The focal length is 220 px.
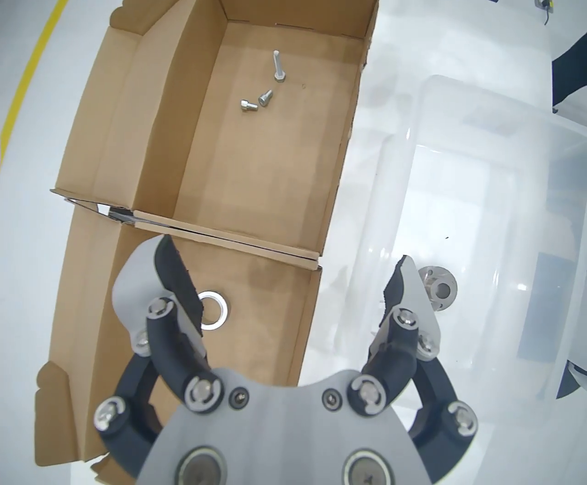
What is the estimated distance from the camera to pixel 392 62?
287 millimetres

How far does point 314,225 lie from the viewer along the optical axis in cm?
28.2

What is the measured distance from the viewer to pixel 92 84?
349 millimetres

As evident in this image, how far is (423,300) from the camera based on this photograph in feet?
0.30

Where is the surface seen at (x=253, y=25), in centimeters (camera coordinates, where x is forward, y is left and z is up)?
(30.1, 4.8, 32.2)

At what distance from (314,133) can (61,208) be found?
1.713ft

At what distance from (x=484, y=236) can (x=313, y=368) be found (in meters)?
0.28

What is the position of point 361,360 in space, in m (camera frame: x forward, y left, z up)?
(0.274, -0.095, -0.145)

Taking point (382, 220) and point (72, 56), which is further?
point (72, 56)

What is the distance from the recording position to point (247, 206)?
0.29 metres

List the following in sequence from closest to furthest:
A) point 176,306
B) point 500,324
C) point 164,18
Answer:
point 176,306
point 500,324
point 164,18

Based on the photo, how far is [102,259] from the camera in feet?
0.82

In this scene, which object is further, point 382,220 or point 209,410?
point 382,220

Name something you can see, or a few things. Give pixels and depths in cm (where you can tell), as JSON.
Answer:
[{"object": "metal flange", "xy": [440, 289], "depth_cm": 25.2}, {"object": "metal ring", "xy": [214, 311]}]

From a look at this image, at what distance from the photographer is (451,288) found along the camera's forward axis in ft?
0.82

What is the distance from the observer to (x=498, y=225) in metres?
0.27

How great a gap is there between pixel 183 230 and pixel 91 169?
275 millimetres

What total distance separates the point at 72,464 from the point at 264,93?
647 mm
